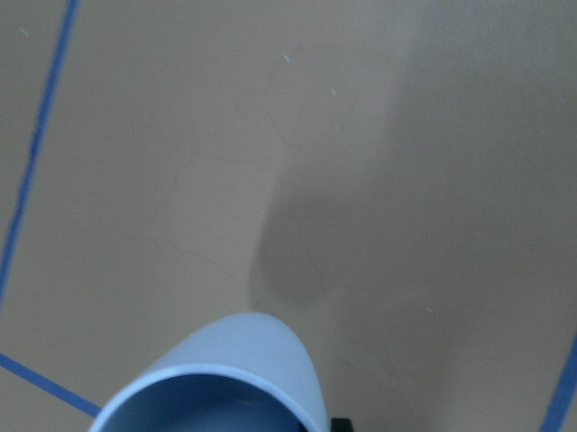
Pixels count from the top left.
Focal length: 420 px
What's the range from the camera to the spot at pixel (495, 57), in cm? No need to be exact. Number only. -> 25
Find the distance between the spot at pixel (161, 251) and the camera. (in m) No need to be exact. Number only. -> 0.31
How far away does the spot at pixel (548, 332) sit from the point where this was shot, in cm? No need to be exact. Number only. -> 24
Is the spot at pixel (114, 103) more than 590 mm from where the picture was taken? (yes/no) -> no
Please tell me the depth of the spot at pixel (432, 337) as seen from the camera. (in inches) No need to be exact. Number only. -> 10
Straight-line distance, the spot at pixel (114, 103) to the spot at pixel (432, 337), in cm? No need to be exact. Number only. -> 28
